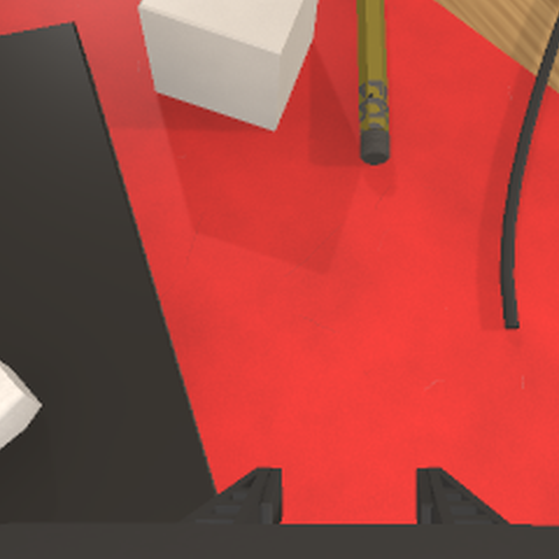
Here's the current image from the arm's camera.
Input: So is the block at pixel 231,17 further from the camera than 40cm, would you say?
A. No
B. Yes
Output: A
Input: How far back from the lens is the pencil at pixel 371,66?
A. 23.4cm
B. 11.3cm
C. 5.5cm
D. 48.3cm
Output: A
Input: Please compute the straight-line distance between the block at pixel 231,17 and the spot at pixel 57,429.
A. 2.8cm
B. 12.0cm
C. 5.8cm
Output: B
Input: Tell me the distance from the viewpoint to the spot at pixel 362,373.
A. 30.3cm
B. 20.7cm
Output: B
